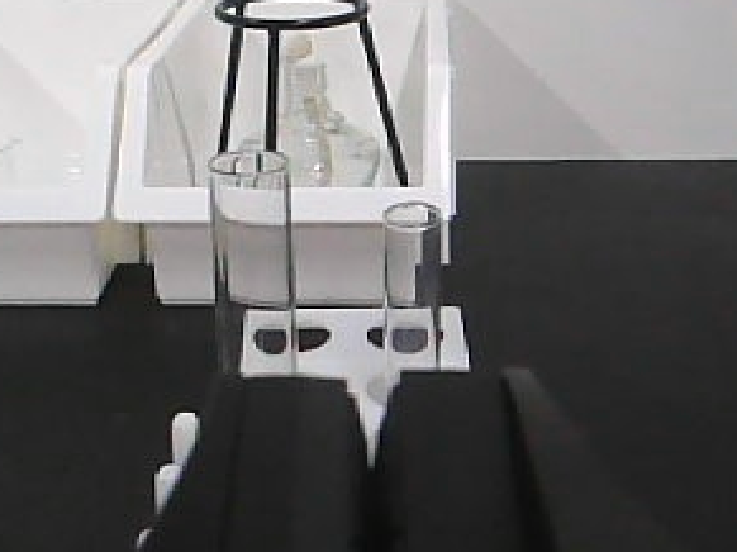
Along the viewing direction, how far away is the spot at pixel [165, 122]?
Roughly 628 mm from the viewpoint.

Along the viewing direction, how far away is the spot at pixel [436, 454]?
Roughly 102 mm from the viewpoint.

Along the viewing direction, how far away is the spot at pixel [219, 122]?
Roughly 728 mm from the viewpoint.

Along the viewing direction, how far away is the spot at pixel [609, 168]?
Roughly 786 mm from the viewpoint.

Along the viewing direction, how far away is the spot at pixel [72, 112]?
Roughly 788 mm from the viewpoint.

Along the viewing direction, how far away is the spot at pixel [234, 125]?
Roughly 708 mm from the viewpoint.

